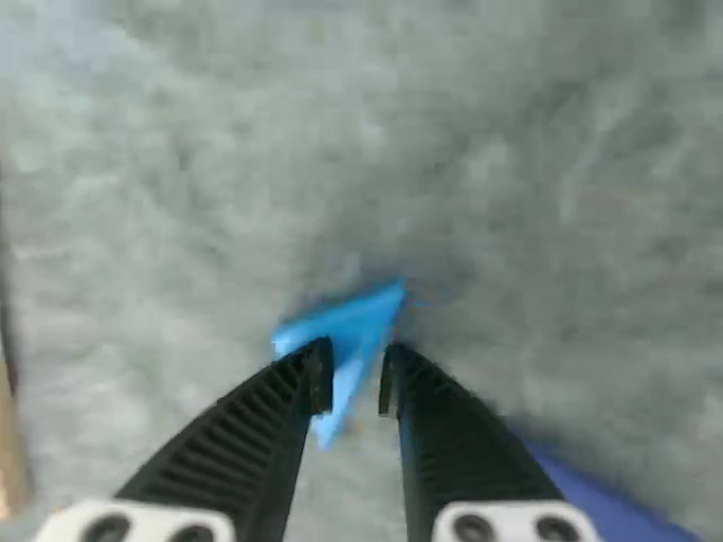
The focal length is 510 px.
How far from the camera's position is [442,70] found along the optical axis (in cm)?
10.5

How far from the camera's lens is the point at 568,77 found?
0.340 feet

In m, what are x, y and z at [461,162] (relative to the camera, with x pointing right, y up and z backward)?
(0.019, 0.024, -0.111)

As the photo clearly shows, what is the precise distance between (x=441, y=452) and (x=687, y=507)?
0.086 metres

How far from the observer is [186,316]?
12.6cm

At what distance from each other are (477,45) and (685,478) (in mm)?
117

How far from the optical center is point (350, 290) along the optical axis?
0.399ft

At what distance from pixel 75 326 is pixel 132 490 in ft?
0.224

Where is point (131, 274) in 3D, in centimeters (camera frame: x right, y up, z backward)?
(-5.9, -0.1, -12.5)

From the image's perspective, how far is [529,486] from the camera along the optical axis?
8.4 cm

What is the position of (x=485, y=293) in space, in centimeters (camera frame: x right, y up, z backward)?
(2.6, -0.5, -11.9)

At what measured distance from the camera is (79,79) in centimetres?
11.3

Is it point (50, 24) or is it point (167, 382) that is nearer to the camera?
point (50, 24)

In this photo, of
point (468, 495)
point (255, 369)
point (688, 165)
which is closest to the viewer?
point (468, 495)

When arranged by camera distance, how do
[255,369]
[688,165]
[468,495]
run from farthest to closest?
[255,369] → [688,165] → [468,495]

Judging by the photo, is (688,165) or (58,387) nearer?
(688,165)

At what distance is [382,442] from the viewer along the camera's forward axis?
133mm

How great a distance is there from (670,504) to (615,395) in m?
0.036

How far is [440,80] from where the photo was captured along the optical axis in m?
0.106

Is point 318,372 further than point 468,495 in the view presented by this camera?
Yes

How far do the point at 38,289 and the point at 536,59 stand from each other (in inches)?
5.09

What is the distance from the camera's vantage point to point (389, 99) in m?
0.108

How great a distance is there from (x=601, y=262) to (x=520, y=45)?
0.050 m
